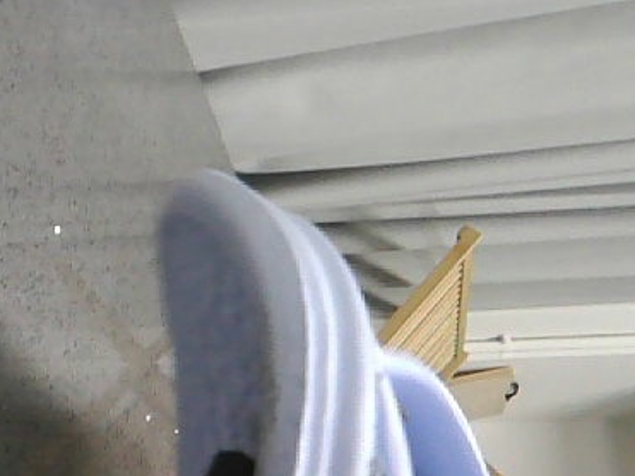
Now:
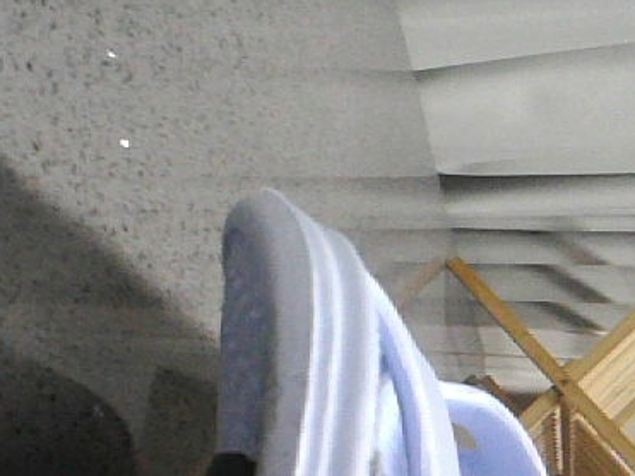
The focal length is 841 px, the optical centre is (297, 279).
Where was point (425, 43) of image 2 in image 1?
[205, 44]
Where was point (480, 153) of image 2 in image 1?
[272, 148]
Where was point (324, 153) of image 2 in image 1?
[91, 135]
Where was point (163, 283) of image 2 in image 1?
out of view
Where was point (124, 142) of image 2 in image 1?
out of view
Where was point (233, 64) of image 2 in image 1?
out of view
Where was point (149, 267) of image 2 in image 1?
out of view
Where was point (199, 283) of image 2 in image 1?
out of view
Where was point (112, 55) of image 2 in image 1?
out of view
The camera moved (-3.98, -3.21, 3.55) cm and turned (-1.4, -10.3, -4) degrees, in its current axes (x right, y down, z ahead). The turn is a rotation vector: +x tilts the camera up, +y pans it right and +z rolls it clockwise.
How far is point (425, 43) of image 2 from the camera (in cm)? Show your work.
In image 1: (205, 44)
Lens distortion: small
With the camera's turn undone = (205, 44) rotated by (1.4, 10.3, 4) degrees = (374, 21)
Parallax in x = 374 - 425 = -51 px
Pixels from centre = 374 - 297 = 77 px
Depth = (focal length × move right - pixels from centre × move ahead) / parallax = (841 × (-3.98) - 77 × 3.55) / (-51) = (-3347.18 - 273.35) / (-51) = -3620.53 / (-51) = 71.0 cm
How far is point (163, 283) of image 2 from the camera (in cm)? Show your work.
In image 1: out of view, so can't triangulate
Depth ≈ 29.8 cm
